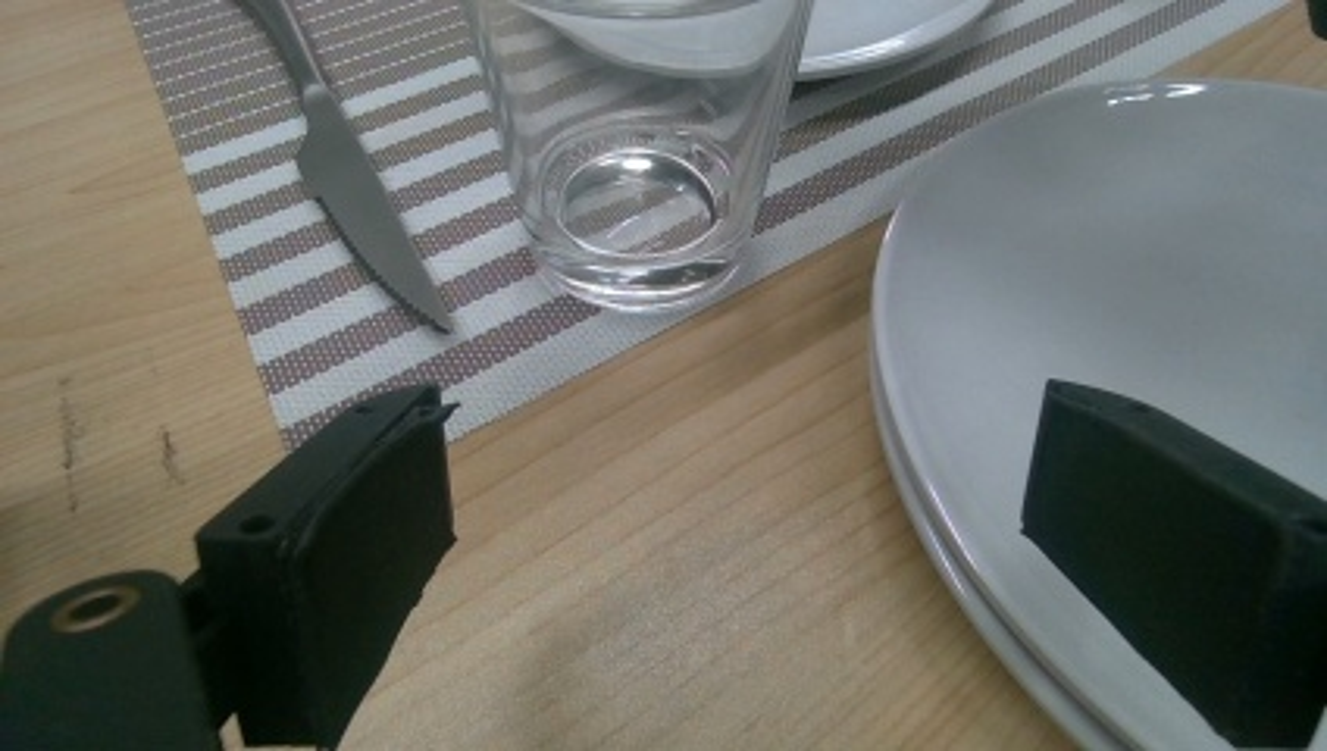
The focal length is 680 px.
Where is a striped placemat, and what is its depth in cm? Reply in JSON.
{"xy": [339, 345], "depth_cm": 17.7}
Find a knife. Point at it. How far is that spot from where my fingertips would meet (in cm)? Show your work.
Where the fingertips would meet: pixel (723, 419), depth ≈ 11.4 cm
Knife: pixel (339, 173), depth ≈ 20.9 cm
Forward = object depth - fingertip depth = 20.9 - 11.4 = 9.5 cm
Right of the fingertips ≈ -11.0 cm
Down from the fingertips ≈ -7.0 cm
Distance = √(forward² + right² + down²) = √(9.5² + (-11.0)² + (-7.0)²) = 16.1 cm
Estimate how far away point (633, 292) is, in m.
0.17
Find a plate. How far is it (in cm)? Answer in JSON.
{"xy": [1103, 255], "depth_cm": 18.1}
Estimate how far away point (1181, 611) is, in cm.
7.1
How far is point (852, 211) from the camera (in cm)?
20.1
